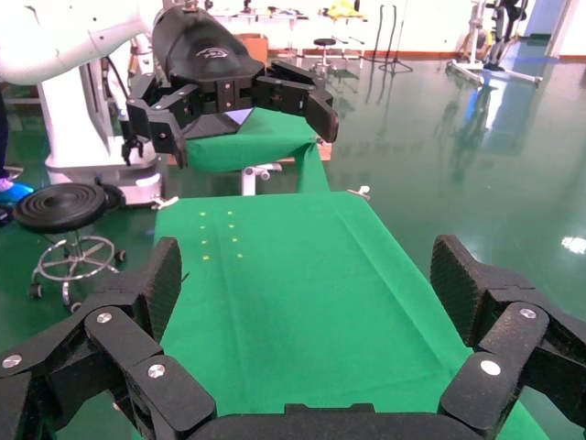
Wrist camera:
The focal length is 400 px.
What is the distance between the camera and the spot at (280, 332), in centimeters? 69.1 cm
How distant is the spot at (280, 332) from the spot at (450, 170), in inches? 85.0 in
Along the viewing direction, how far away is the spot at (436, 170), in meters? 2.528 m
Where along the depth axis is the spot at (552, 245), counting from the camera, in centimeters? 191.5 cm
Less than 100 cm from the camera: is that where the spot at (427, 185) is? no
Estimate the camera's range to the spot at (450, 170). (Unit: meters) 2.529 m
